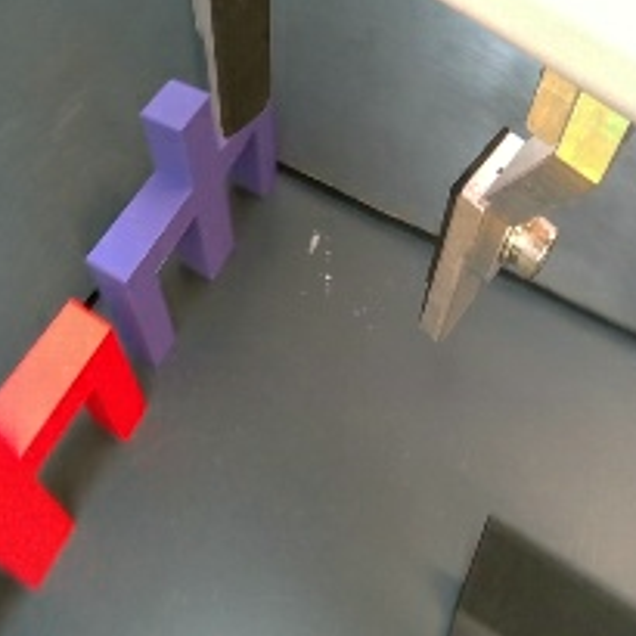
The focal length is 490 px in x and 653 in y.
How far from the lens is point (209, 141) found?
29.8 cm

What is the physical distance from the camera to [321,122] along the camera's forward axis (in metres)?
0.381

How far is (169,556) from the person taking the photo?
0.265 m

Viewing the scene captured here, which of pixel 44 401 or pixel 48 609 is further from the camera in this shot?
pixel 48 609

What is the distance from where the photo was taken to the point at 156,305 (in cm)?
29.7

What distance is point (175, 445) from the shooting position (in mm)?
294

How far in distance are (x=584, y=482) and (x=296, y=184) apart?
10.03 inches

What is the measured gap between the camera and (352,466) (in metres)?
0.289

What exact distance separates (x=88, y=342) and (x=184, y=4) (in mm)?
263

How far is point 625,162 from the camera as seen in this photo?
1.023 feet

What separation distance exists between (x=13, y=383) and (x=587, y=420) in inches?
12.77

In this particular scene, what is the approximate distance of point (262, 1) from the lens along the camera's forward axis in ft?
0.520

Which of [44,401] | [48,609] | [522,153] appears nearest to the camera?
[522,153]

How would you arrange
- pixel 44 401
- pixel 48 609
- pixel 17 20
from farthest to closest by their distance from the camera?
pixel 17 20 → pixel 48 609 → pixel 44 401

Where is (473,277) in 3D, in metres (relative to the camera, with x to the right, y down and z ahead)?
(0.040, -0.008, 0.128)

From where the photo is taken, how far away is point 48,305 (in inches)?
12.40

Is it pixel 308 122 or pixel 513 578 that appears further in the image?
pixel 308 122

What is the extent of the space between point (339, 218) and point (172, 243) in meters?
0.139

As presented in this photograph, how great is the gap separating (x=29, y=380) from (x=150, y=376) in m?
0.086

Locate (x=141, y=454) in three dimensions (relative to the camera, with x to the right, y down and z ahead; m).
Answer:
(-0.107, 0.062, 0.291)

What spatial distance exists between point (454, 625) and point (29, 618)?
0.717 ft

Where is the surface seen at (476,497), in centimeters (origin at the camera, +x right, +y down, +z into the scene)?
(9.0, 7.7, 28.2)

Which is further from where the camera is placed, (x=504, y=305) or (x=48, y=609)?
(x=504, y=305)
